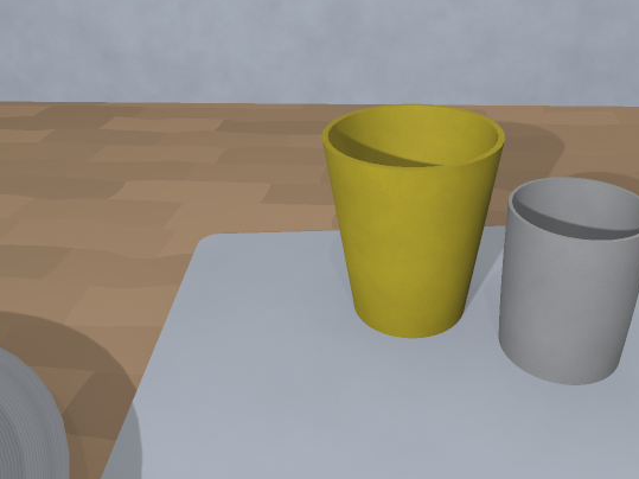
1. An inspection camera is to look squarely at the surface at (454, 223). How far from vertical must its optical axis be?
83 degrees
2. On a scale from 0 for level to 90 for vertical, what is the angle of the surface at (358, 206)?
83 degrees
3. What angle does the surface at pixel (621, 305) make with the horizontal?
89 degrees
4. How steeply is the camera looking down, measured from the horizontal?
31 degrees
